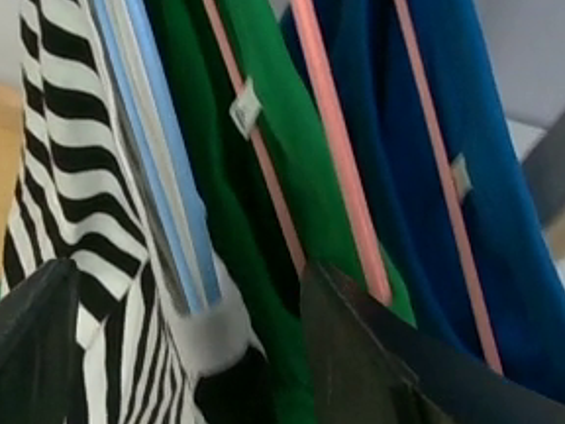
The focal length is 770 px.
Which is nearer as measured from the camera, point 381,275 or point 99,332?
point 381,275

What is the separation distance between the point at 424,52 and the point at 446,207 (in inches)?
2.12

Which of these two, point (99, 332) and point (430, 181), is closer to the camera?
point (430, 181)

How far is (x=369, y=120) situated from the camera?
29.8 centimetres

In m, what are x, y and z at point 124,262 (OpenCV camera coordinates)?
(-0.101, 0.032, 0.484)

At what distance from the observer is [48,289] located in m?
0.120

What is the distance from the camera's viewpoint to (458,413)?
7.7 centimetres

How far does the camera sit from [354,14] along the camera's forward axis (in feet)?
0.978

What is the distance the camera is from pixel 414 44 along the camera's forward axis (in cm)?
26.9

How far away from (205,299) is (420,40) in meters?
0.147

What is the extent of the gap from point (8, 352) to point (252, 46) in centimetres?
15.3

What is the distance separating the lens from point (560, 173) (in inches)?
10.61

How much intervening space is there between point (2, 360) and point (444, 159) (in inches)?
7.54

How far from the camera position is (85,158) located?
42.3 cm

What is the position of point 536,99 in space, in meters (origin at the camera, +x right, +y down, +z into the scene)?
(0.210, -0.095, 0.661)

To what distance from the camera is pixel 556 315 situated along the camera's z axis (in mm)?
212

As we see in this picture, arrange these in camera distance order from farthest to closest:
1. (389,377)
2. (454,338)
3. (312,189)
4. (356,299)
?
(454,338)
(312,189)
(356,299)
(389,377)

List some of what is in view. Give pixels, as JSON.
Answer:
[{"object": "light blue hanger", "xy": [130, 87]}]
